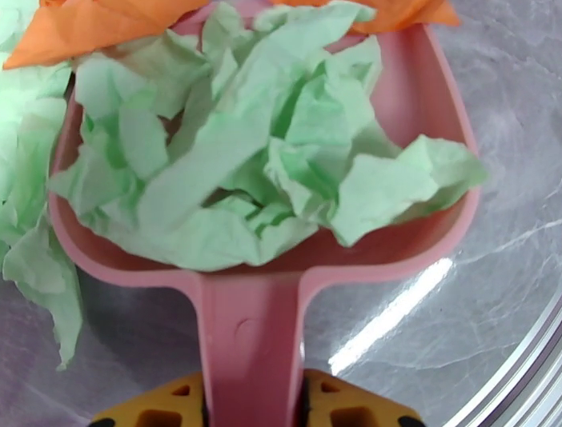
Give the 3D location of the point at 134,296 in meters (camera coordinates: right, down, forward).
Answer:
(-0.059, 0.034, 0.125)

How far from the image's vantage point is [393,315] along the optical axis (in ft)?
0.42

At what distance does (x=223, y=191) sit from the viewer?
3.28 inches

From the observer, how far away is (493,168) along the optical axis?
136 mm

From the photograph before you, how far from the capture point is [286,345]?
67mm

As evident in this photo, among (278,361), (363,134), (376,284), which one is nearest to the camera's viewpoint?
(278,361)

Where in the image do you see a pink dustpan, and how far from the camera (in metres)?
(427, 240), 0.081 metres

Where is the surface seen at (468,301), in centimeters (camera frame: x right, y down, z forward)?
(8.7, 4.0, 13.1)

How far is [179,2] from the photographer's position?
101 millimetres

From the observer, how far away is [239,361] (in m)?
0.07

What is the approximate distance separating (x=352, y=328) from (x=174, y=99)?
11.1 centimetres

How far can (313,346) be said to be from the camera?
0.417 ft

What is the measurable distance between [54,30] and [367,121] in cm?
10.7

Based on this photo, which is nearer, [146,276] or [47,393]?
[146,276]

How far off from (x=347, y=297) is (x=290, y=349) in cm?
6.7

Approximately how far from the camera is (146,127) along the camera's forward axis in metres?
0.07

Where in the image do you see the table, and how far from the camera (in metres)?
(506,169), 0.136 metres

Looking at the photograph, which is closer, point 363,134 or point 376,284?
point 363,134

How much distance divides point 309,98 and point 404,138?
0.05 m
